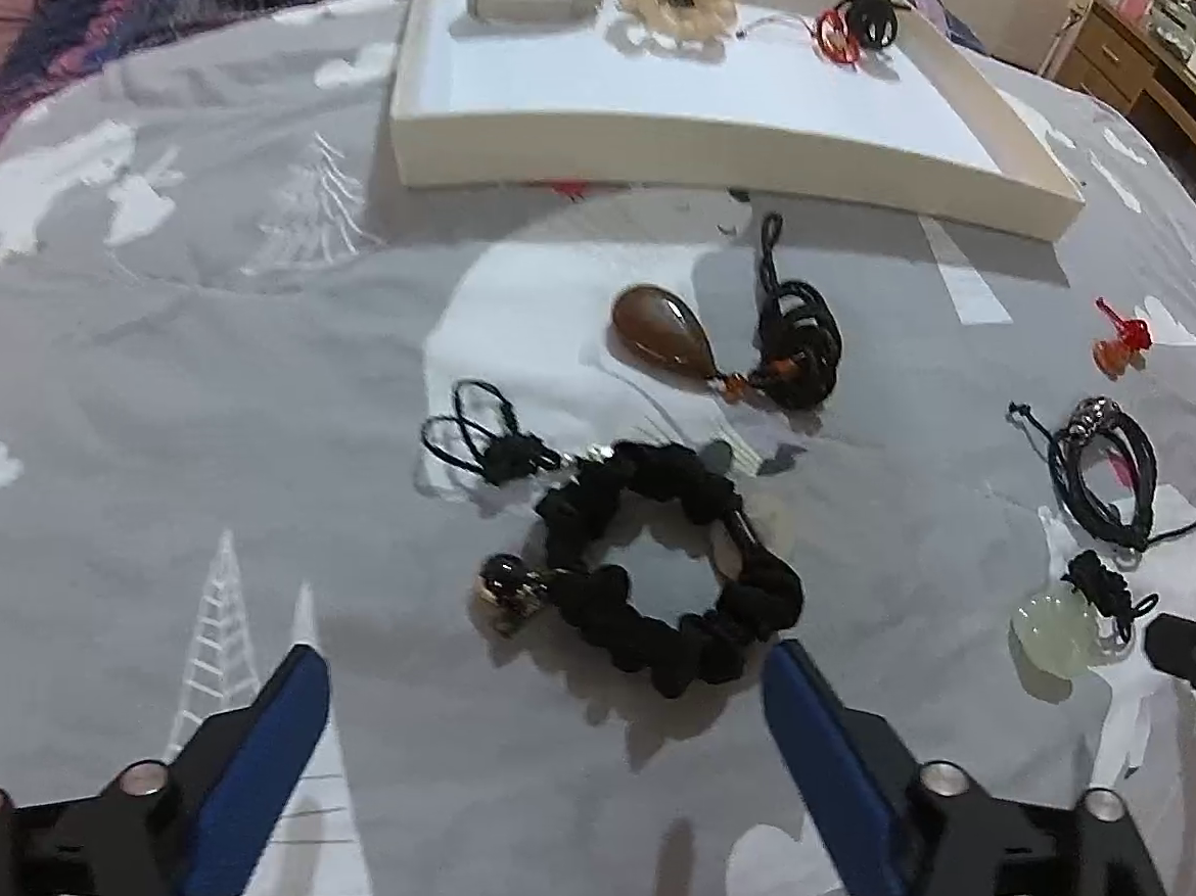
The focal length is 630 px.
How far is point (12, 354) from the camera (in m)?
0.18
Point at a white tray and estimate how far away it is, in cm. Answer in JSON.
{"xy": [648, 113], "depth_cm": 18.7}
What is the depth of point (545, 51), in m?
0.26
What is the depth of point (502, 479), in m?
0.16
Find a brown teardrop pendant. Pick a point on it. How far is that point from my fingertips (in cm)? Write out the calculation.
Where the fingertips would meet: at (542, 651), depth ≈ 13.1 cm
Brown teardrop pendant: at (654, 321), depth ≈ 18.4 cm
Ahead = object depth − fingertip depth = 18.4 − 13.1 = 5.3 cm
Right of the fingertips ≈ 3.4 cm
Down from the fingertips ≈ -8.4 cm
Total distance = √(ahead² + right² + down²) = √(5.3² + 3.4² + (-8.4)²) = 10.5 cm
